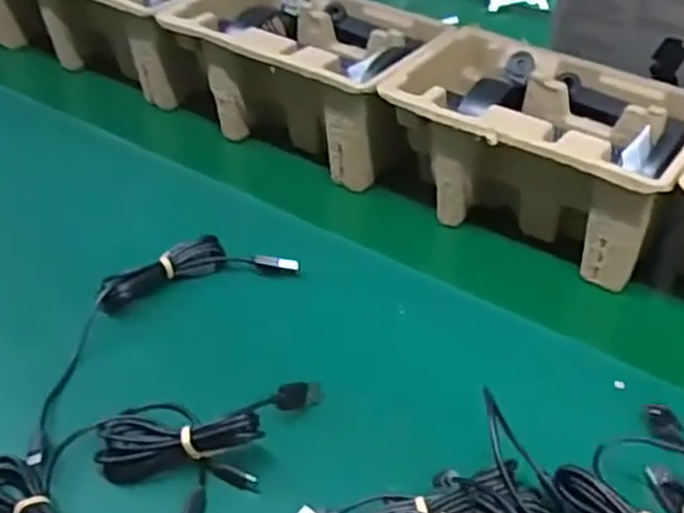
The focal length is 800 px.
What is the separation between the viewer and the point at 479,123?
1.841 feet

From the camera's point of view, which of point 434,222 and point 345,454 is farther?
point 434,222

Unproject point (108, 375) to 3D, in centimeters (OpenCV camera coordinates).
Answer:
(-15.0, 7.7, 52.9)

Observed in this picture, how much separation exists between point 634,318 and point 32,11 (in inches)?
25.88

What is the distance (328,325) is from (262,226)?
5.55 inches

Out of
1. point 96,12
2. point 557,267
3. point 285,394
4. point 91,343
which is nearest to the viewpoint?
point 285,394

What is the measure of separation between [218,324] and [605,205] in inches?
11.30

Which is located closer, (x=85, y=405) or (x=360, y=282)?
(x=85, y=405)

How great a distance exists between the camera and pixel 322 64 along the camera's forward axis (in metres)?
0.622

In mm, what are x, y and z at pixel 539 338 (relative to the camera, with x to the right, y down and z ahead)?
(136, 57, 541)

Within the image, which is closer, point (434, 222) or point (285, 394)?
point (285, 394)

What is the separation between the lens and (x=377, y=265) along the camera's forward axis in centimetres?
57.6

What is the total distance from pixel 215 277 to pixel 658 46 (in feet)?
1.493

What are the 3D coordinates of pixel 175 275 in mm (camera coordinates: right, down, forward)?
(-116, 13, 568)

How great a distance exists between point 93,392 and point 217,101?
0.302 meters

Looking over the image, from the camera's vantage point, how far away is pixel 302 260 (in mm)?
584

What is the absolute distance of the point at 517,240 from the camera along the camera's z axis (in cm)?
63.5

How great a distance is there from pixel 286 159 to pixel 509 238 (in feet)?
0.744

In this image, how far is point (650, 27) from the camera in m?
0.705

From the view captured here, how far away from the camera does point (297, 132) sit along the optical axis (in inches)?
28.60

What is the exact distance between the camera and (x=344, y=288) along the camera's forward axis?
1.827 feet

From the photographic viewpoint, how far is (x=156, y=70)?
752mm

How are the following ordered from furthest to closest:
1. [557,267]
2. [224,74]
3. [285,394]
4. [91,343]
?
[224,74] → [557,267] → [91,343] → [285,394]
